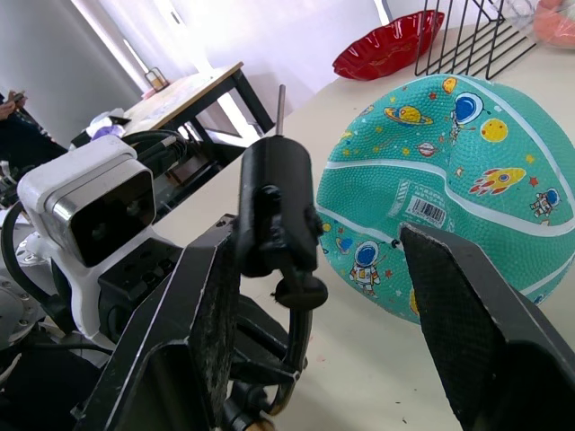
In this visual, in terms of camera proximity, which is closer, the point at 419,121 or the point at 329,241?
the point at 419,121

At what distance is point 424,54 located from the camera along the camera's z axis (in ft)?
2.141

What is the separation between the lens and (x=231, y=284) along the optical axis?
3.35 inches

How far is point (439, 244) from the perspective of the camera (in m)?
0.080

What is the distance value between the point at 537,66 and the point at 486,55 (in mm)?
101

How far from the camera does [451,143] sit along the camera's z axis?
0.187 m

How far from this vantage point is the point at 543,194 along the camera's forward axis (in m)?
0.157

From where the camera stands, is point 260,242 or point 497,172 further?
point 497,172

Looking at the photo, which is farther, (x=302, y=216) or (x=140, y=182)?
(x=140, y=182)

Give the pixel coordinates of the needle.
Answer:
(279,110)

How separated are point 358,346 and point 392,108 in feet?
0.602

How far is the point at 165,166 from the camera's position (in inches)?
7.15

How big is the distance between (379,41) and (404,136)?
703 millimetres

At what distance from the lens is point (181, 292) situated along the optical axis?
2.65 inches

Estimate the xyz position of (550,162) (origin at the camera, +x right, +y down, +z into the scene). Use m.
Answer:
(0.118, -0.022, 0.157)

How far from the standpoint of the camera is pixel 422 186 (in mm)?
212

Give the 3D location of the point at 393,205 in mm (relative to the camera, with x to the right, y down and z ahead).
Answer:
(66, -4, 224)

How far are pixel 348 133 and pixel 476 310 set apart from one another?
18.4 centimetres
